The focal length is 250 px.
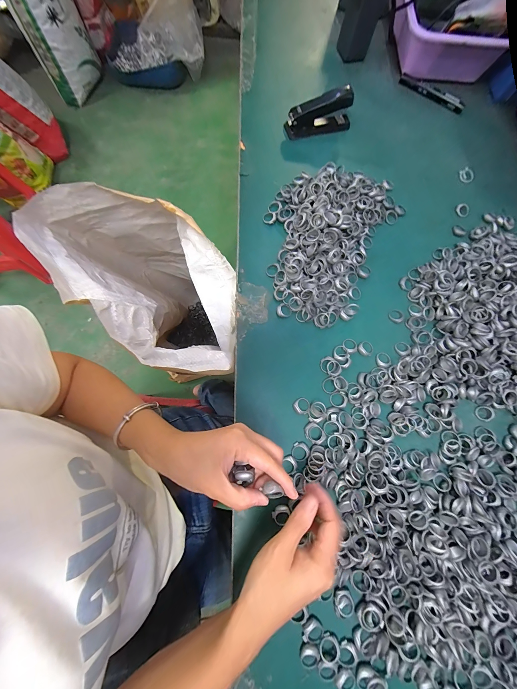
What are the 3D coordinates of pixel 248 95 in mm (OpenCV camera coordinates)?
(-20, -516, 517)

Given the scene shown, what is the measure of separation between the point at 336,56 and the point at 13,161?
140.9 centimetres

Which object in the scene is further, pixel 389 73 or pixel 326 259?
pixel 389 73

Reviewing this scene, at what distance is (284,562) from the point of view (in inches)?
8.44

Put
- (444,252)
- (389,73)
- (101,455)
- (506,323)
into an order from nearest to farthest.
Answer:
(101,455) → (506,323) → (444,252) → (389,73)

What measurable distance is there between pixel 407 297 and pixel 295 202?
0.246 meters

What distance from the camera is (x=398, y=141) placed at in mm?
506

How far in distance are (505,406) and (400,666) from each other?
345 millimetres

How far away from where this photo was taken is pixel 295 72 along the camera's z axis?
1.759 feet

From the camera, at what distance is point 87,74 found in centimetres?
143.0

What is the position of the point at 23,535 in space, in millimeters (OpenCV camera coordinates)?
(-155, 126, 165)

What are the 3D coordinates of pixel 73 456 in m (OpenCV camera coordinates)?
(-0.168, 0.102, 0.227)

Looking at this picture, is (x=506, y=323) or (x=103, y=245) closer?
(x=506, y=323)

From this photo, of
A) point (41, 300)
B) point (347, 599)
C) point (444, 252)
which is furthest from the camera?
point (41, 300)

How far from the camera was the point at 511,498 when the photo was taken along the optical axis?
1.093ft

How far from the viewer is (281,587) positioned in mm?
207

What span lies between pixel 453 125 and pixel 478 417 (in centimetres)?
58.8

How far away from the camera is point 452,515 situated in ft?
1.008

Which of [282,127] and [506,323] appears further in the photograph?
[282,127]

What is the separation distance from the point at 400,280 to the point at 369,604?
437 millimetres

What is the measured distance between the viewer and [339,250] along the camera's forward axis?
15.21 inches

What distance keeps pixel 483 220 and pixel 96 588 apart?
2.395 feet

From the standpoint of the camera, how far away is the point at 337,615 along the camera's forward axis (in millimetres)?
288
